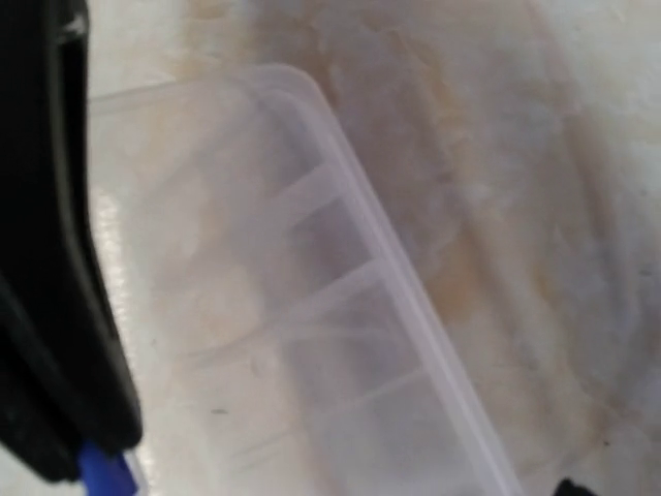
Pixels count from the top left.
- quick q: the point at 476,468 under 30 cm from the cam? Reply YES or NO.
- YES
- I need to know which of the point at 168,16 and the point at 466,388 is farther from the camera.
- the point at 168,16
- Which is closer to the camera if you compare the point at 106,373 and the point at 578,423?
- the point at 106,373
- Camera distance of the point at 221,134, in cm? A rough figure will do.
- 22 cm
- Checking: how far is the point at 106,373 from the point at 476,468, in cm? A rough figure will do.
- 16 cm
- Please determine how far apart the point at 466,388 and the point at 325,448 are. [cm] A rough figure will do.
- 6 cm
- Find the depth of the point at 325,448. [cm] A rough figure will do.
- 18 cm
